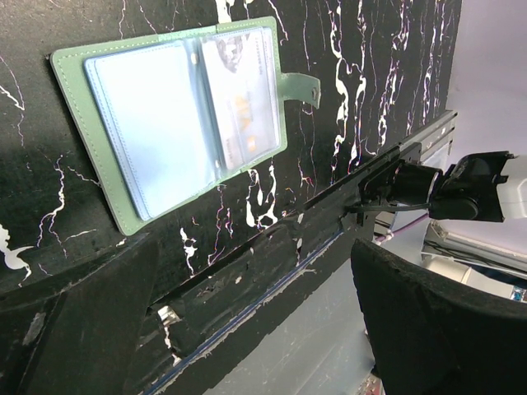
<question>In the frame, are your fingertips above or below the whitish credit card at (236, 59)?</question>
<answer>below</answer>
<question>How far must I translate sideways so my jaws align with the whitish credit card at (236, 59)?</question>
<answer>left by 0.5 inches</answer>
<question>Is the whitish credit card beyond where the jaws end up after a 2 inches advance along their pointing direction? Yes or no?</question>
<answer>yes</answer>
